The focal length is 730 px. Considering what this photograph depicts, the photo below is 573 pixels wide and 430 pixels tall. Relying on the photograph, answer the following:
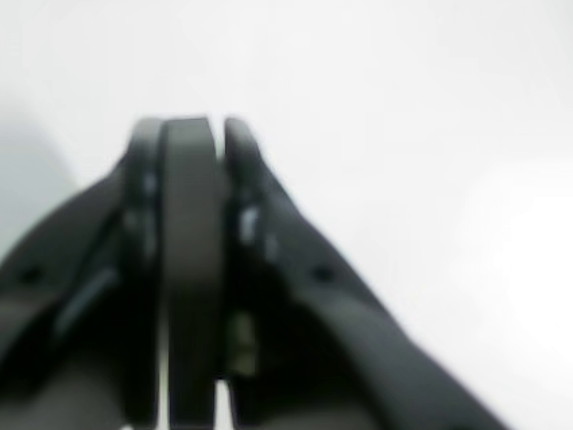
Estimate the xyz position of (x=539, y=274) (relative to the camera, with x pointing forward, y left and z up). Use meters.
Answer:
(0.163, -0.052, -0.012)

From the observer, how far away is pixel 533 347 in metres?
0.163

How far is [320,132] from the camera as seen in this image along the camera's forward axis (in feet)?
0.514

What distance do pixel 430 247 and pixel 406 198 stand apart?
11 mm

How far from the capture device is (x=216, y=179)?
0.332 ft

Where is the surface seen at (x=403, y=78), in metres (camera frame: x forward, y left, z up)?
(0.160, -0.024, 0.029)

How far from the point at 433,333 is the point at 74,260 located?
9.3cm

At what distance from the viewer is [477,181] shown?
0.161 metres

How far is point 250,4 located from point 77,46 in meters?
0.038

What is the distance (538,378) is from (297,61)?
0.083 m

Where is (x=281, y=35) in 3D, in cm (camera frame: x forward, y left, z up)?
(15.7, 0.2, 3.9)

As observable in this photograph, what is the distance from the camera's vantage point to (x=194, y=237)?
0.097 meters

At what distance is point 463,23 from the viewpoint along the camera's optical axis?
16.3 centimetres

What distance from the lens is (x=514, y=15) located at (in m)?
0.165

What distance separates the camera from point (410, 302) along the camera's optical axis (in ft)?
0.518

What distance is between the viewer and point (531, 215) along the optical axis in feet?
0.536

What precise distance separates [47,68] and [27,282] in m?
0.076
